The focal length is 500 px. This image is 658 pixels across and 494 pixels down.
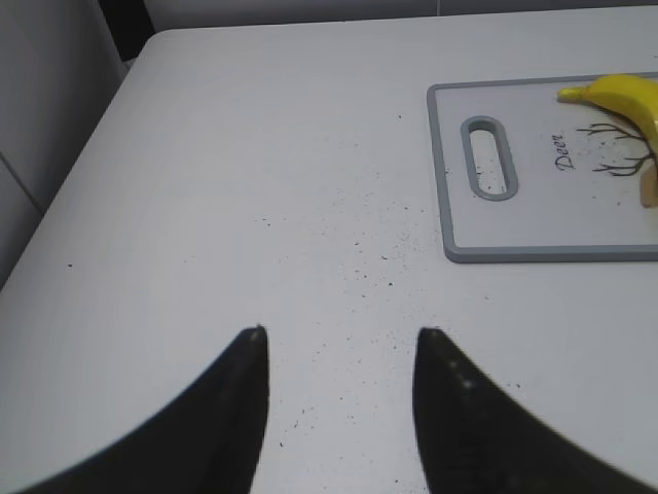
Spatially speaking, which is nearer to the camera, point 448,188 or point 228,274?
point 228,274

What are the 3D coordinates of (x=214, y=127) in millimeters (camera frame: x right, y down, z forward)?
(-125, -111, 537)

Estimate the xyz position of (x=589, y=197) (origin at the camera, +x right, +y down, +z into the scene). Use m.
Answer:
(0.212, -0.029, 0.419)

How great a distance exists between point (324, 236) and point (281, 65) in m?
0.27

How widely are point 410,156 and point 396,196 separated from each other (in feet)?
0.17

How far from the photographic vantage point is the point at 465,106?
1.673ft

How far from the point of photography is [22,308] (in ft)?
1.35

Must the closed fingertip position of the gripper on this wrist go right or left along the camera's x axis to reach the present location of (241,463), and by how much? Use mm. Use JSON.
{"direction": "left", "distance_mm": 19}

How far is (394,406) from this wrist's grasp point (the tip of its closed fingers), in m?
0.23

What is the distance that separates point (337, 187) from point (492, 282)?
0.16 m

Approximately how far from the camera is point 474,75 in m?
0.55

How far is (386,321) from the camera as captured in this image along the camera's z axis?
0.37 m

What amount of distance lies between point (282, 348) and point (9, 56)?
0.40 m

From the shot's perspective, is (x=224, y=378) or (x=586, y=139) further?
(x=586, y=139)

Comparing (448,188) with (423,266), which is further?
(448,188)

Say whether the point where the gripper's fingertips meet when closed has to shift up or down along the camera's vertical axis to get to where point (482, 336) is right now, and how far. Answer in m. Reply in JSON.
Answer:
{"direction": "down", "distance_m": 0.041}

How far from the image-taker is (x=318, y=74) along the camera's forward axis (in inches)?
22.79

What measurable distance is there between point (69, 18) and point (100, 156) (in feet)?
0.68

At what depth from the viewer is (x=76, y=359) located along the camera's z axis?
376 millimetres

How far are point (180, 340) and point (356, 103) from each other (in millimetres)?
304

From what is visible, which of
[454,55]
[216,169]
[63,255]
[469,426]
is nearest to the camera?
[469,426]

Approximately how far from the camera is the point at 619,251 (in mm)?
383

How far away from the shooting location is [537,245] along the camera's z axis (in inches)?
15.50

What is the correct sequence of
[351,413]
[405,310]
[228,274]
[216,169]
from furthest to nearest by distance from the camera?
[216,169], [228,274], [405,310], [351,413]

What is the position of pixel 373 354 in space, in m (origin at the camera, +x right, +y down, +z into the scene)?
(0.029, 0.086, 0.356)

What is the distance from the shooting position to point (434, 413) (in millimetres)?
100

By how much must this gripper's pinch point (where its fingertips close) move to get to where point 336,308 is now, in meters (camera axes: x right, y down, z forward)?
(0.001, 0.025, 0.262)
